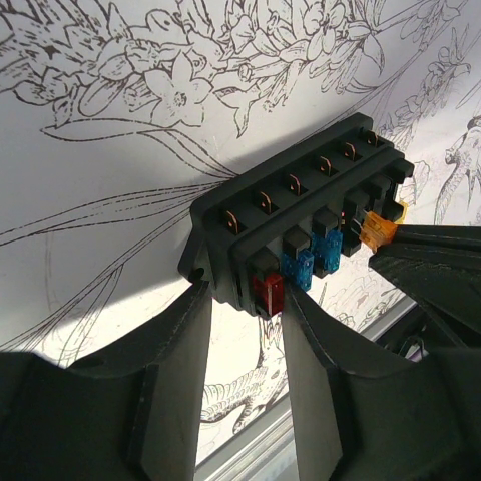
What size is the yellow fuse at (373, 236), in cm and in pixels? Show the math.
True size ≈ 1.3 cm
Opposite edges: (368, 247), (383, 219)
Apparent size = √((383 − 368)² + (247 − 219)²) = 32 px
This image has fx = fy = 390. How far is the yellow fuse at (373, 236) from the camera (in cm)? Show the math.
Depth = focal length × true size ÷ apparent size = 390 × 1.3 ÷ 32 = 15.8 cm
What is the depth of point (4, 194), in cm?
9.5
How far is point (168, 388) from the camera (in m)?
0.080
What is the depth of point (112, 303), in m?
0.137
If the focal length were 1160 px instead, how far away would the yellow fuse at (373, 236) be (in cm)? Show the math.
Depth = focal length × true size ÷ apparent size = 1160 × 1.3 ÷ 32 = 47.1 cm
